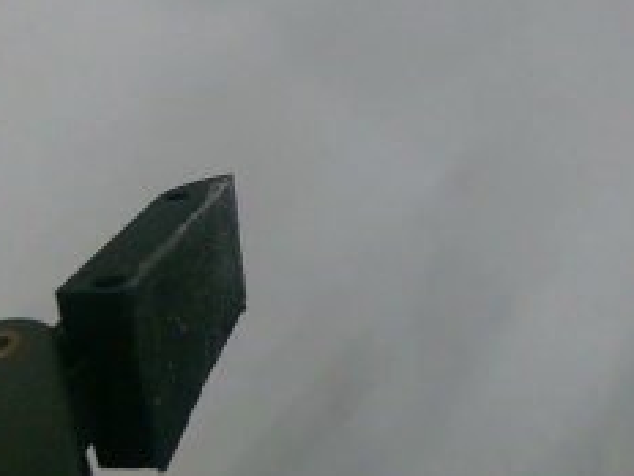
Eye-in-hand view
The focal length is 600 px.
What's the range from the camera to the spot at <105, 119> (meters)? Approx. 0.206m
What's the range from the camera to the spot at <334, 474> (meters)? Approx. 0.156m
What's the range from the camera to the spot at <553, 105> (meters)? Approx. 0.186m
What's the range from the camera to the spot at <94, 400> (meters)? Approx. 0.080m
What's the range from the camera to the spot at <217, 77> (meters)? Approx. 0.206m
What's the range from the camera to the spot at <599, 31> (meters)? Approx. 0.193m
